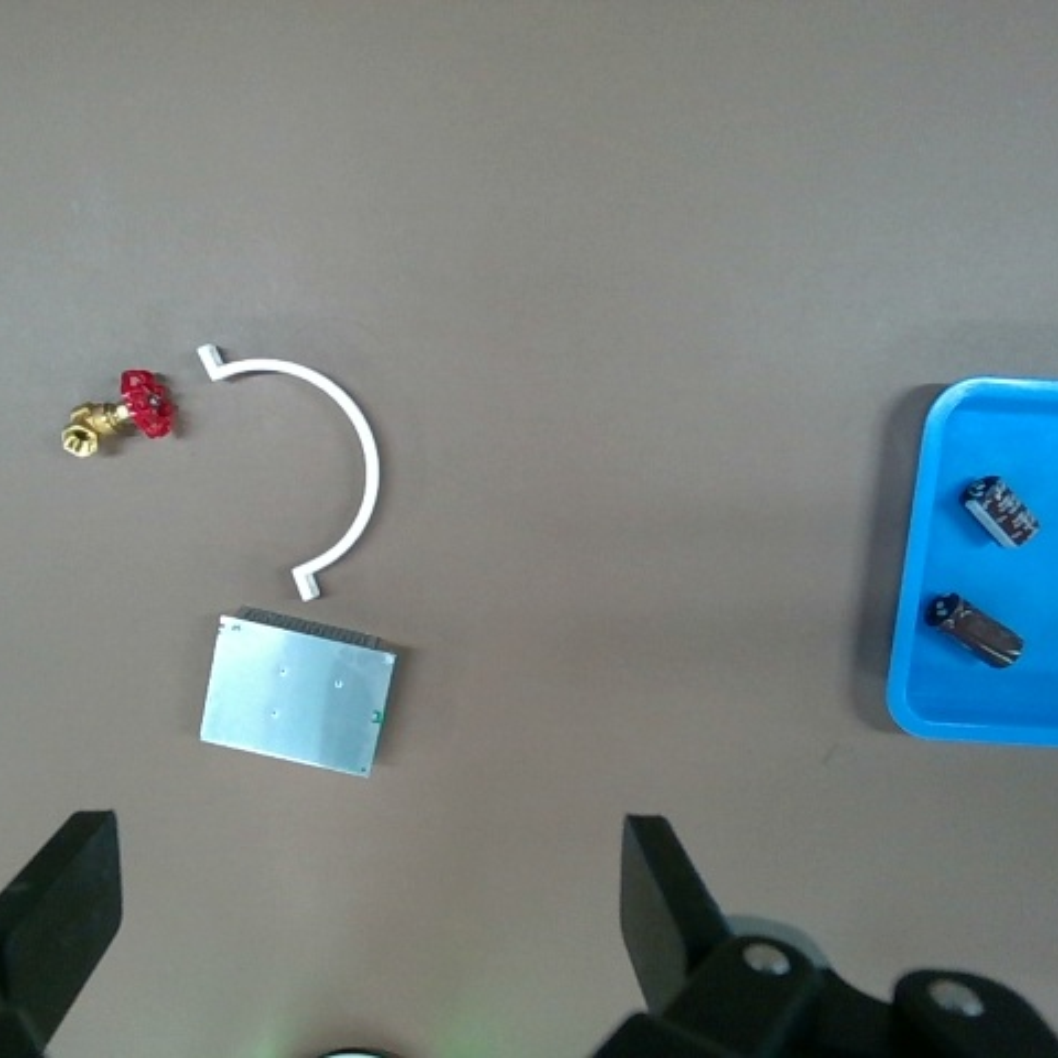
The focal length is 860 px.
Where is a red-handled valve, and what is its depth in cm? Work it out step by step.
Location: (144, 408)
Edge pixels: (70, 423), (170, 397)
Apparent size = √((170 − 70)² + (423 − 397)²) = 103 px
Actual size ≈ 7.4 cm
Depth = focal length × actual size ÷ apparent size = 860 × 7.4 ÷ 103 = 61.8 cm
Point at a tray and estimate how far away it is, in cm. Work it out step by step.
Location: (1045, 435)
Edge pixels: (1002, 742), (1018, 379)
Apparent size = √((1018 − 1002)² + (742 − 379)²) = 363 px
Actual size ≈ 26.2 cm
Depth = focal length × actual size ÷ apparent size = 860 × 26.2 ÷ 363 = 62.1 cm
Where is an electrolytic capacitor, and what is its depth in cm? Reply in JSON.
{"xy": [953, 616], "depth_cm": 60.5}
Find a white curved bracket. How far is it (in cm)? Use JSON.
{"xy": [307, 574], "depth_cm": 63.3}
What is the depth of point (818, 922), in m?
0.680
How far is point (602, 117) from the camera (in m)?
0.595
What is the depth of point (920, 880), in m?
0.673
